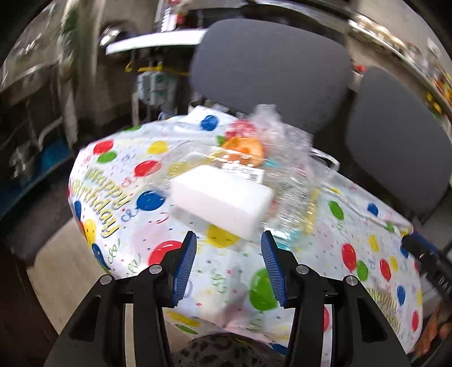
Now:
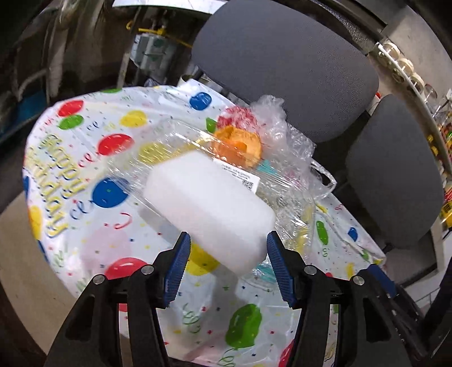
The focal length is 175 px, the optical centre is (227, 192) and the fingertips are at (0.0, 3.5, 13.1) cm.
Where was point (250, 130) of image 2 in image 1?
[253, 137]
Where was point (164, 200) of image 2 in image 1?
[188, 201]
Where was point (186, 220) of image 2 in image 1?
[207, 211]
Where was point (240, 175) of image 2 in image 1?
[247, 171]
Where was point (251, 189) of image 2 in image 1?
[256, 179]
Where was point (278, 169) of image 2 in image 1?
[282, 162]
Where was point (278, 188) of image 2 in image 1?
[281, 175]
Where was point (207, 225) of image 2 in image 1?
[225, 211]
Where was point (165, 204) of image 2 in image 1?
[189, 204]
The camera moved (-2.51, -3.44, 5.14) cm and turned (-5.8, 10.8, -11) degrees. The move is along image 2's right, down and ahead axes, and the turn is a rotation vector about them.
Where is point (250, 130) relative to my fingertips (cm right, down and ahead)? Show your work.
Match in image 1: (253, 137)
Lens distortion: small
With the camera's turn undone = (253, 137) rotated by (5.8, -10.8, 11) degrees = (232, 121)
Disparity in x = 232 − 250 = -18 px
Pixels from centre = 232 − 227 = 5 px
Depth = (focal length × move right − pixels from centre × move ahead) ÷ disparity = (175 × (-2.51) − 5 × 5.14) ÷ (-18) = (-439.25 − 25.7) ÷ (-18) = -464.95 ÷ (-18) = 25.8 cm
Right of the camera ≈ 3.6 cm
Down from the camera ≈ -9.6 cm
From the fingertips = (right, down, depth) − fingertips = (3.6, -9.6, 25.8) − (0.0, 3.5, 13.1) = (3.6, -13.1, 12.7) cm
Between the fingers? no
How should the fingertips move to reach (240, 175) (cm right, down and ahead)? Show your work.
Match in image 1: (247, 171)
Lens distortion: small
With the camera's turn undone = (247, 171) rotated by (5.8, -10.8, 11) degrees = (220, 154)
Disparity in y = 154 − 175 = -21 px
Pixels from centre = 154 − 192 = -38 px
Depth = (focal length × move down − pixels from centre × move ahead) ÷ disparity = (175 × (-3.44) − (-38) × 5.14) ÷ (-21) = (-602 − (-195.32)) ÷ (-21) = -406.68 ÷ (-21) = 19.4 cm
Right of the camera = (x − centre x) × depth ÷ focal length = (240 − 227) × 19.4 ÷ 175 = 1.4 cm
Down from the camera = (y − centre y) × depth ÷ focal length = (175 − 192) × 19.4 ÷ 175 = -1.9 cm
From the fingertips = (right, down, depth) − fingertips = (1.4, -1.9, 19.4) − (0.0, 3.5, 13.1) = (1.4, -5.4, 6.3) cm
Between the fingers? no
